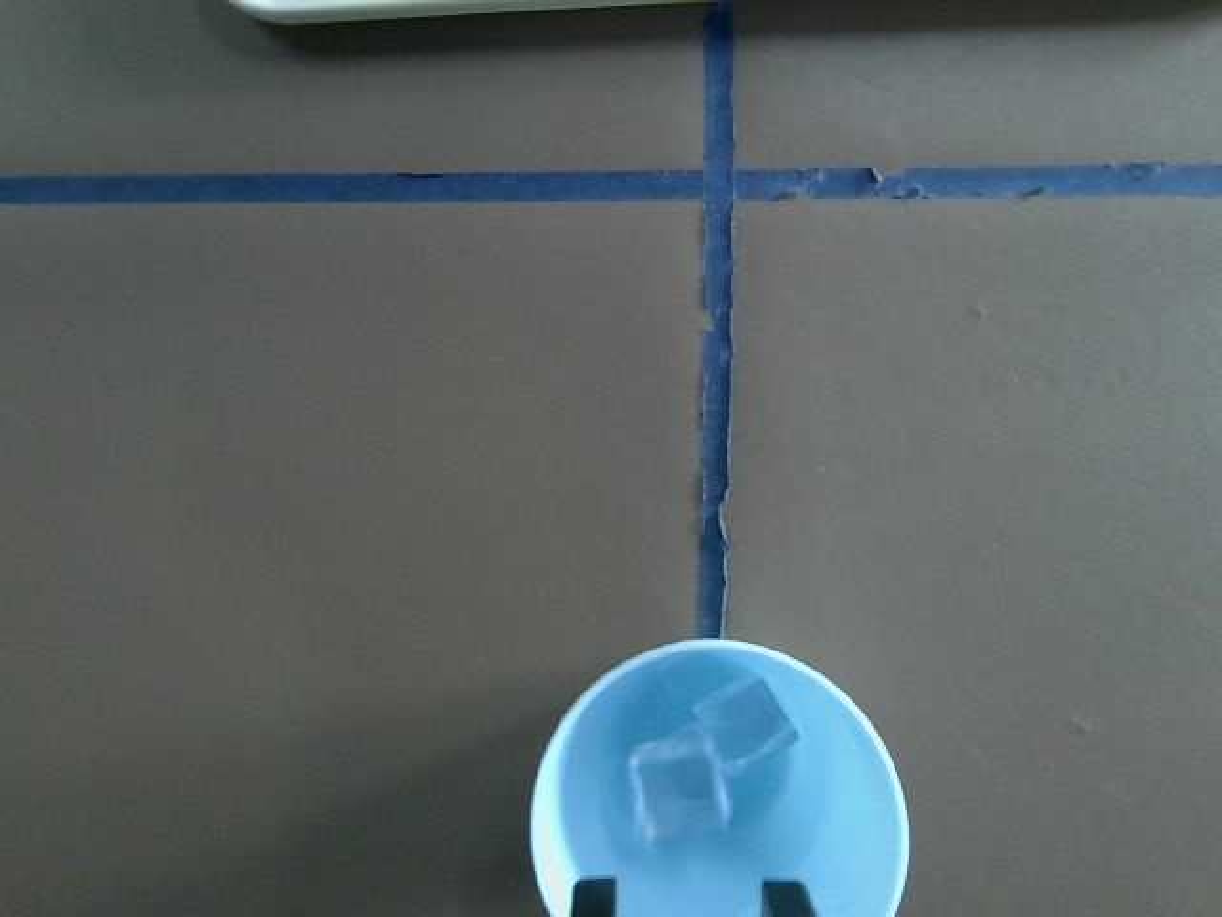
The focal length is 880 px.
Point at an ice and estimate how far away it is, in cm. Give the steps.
Location: (739, 717)
Endpoints: (724, 686), (764, 758)
Apparent size = √((764 - 724)² + (758 - 686)²) = 82 px
True size ≈ 2.3 cm
Distance from the camera = focal length · true size / apparent size = 880 · 2.3 / 82 = 24.7 cm
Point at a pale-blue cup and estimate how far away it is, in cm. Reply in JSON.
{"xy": [821, 816], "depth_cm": 22.7}
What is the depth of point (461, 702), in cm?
27.0
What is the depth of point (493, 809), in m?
0.266
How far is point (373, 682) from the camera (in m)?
0.273
